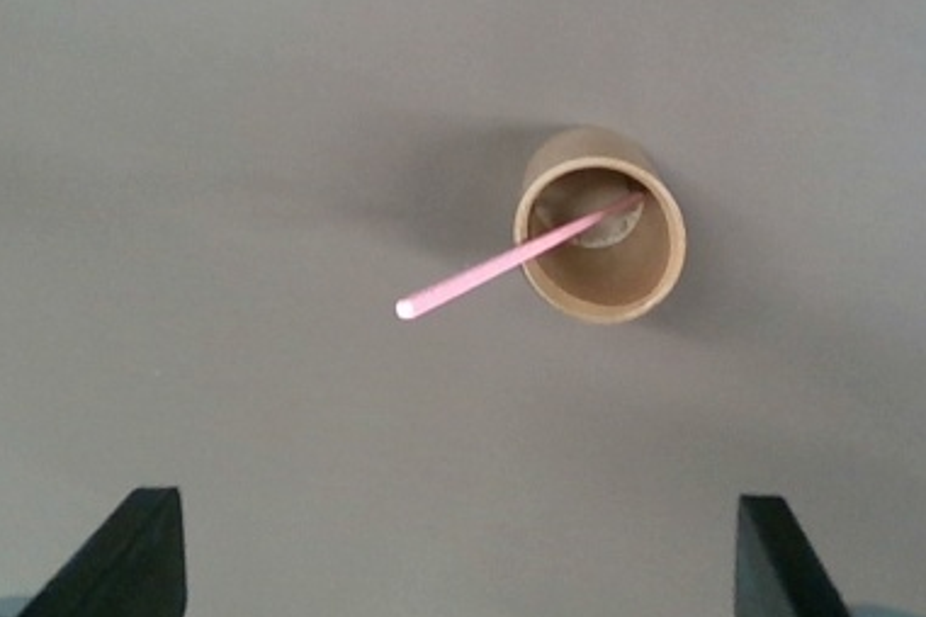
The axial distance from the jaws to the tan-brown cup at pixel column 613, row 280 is 33.7 cm.
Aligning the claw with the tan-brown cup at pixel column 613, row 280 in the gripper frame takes 5.8 cm to the right and 3.7 cm down.
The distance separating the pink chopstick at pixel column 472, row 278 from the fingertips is 25.8 cm.
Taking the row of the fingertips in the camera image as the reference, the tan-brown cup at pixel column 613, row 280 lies above it.
